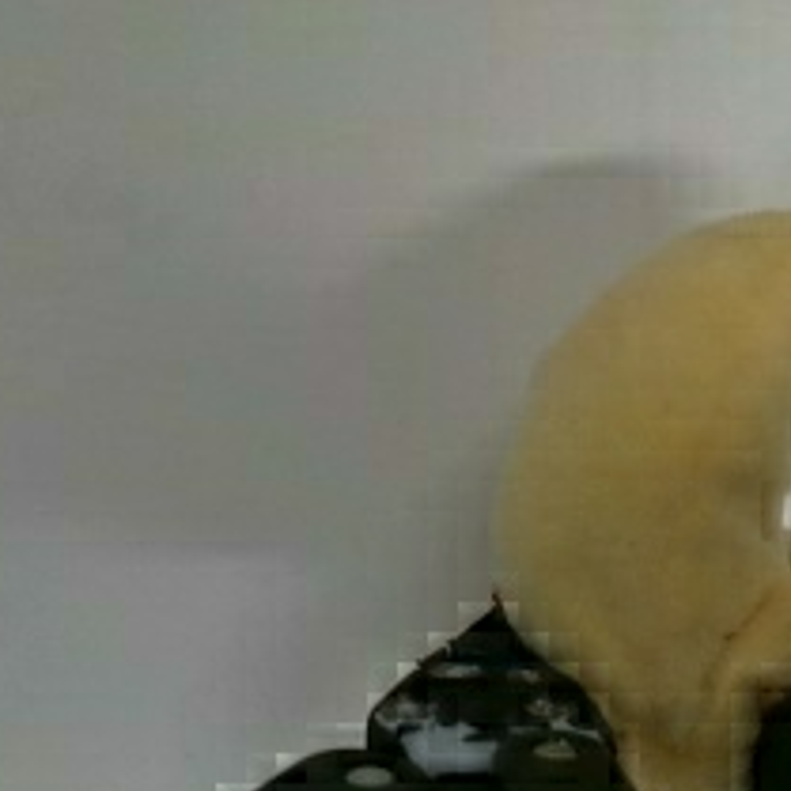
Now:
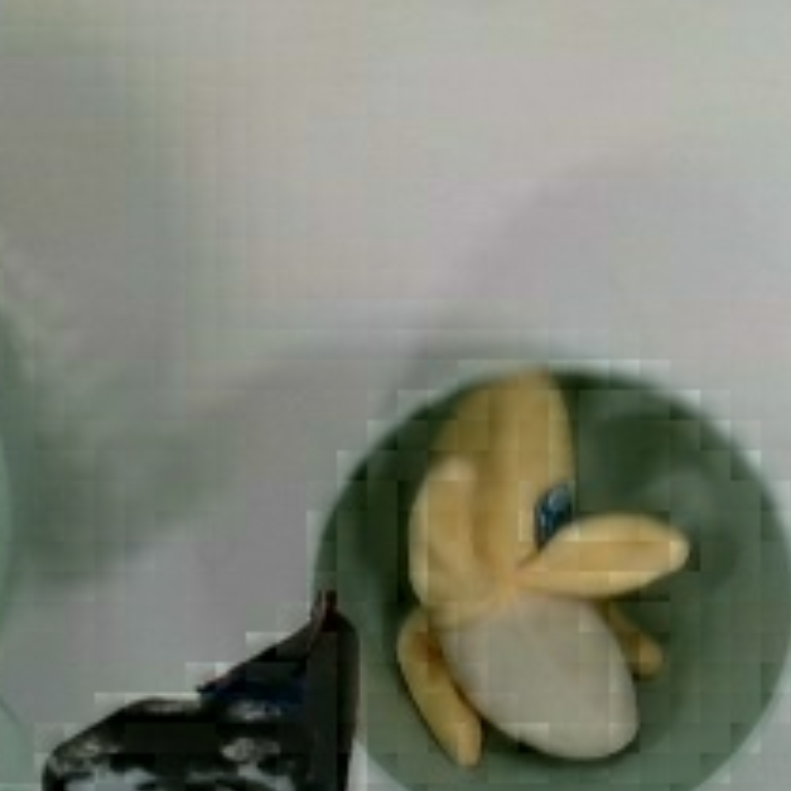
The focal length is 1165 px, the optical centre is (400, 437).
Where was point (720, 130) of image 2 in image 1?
out of view
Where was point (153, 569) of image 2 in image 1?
out of view
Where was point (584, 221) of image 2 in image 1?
out of view
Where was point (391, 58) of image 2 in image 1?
out of view
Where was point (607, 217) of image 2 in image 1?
out of view
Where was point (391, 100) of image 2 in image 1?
out of view
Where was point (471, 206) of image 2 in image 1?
out of view
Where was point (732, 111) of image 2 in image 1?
out of view
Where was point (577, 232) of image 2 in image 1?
out of view
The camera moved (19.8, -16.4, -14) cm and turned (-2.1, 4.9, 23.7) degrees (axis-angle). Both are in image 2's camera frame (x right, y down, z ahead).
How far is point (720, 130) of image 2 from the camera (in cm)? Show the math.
Match in image 1: out of view, so can't triangulate
Estimated depth ≈ 31.6 cm
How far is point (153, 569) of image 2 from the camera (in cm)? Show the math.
Match in image 1: out of view, so can't triangulate
Estimated depth ≈ 33.4 cm
